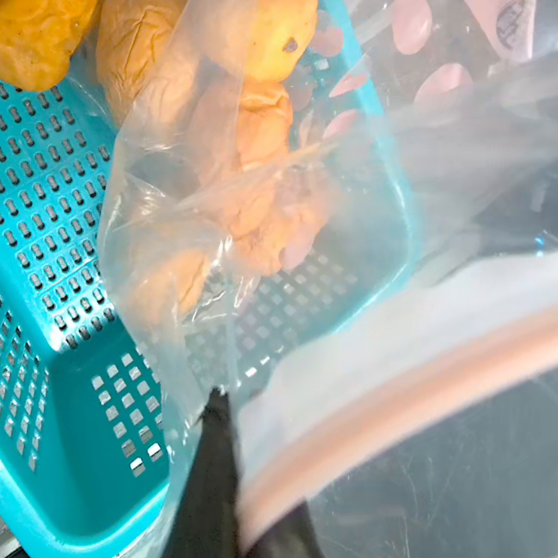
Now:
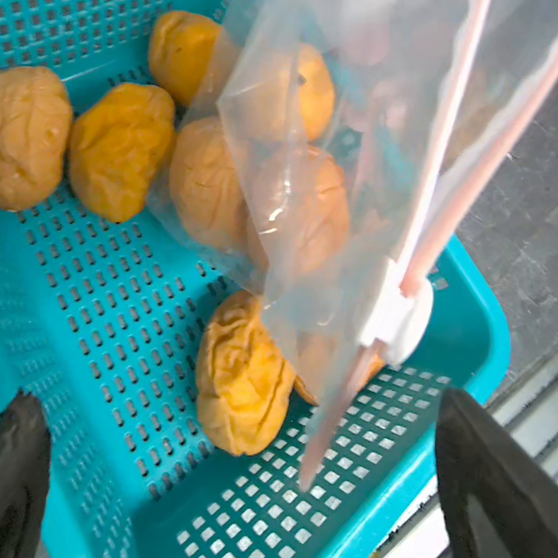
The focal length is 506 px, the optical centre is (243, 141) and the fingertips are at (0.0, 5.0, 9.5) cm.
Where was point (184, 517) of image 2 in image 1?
[98, 364]
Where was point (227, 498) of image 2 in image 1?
[140, 351]
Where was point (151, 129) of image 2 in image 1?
out of view
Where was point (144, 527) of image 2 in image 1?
[60, 372]
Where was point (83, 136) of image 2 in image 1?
out of view
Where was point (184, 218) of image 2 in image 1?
[111, 101]
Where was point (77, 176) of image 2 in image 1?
out of view
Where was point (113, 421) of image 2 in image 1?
[30, 284]
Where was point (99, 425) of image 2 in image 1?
[16, 288]
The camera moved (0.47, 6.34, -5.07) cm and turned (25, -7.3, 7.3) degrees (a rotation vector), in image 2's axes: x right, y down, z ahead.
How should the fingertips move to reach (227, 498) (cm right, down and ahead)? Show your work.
Same point in image 1: (140, 351)
Lens distortion: small
Corrected for the turn = (140, 351) rotated by (-25, 7.3, -7.3) degrees = (236, 699)
Parallax in y = 699 − 498 = 201 px
Pixels from centre = 699 − 141 = 558 px
Depth = (focal length × move down − pixels from centre × move ahead) / parallax = (506 × 6.34 − 558 × (-5.07)) / 201 = (3208.04 − (-2829.06)) / 201 = 6037.1 / 201 = 30.0 cm
Right of the camera ≈ -0.9 cm
Down from the camera ≈ 19.9 cm
Offset = (right, down, depth) − fingertips = (-0.9, 19.9, 30.0) − (0.0, 5.0, 9.5) = (-0.9, 14.9, 20.5) cm
Between the fingers? no
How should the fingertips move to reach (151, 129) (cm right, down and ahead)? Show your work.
Same point in image 1: out of view, so can't triangulate
Estimated depth ≈ 32.8 cm
Right of the camera = (x − centre x) × depth / focal length = (151 − 243) × 32.8 / 506 = -6.0 cm
Down from the camera = (y − centre y) × depth / focal length = (129 − 141) × 32.8 / 506 = -0.8 cm
Offset = (right, down, depth) − fingertips = (-6.0, -0.8, 32.8) − (0.0, 5.0, 9.5) = (-6.0, -5.8, 23.3) cm
Between the fingers? no
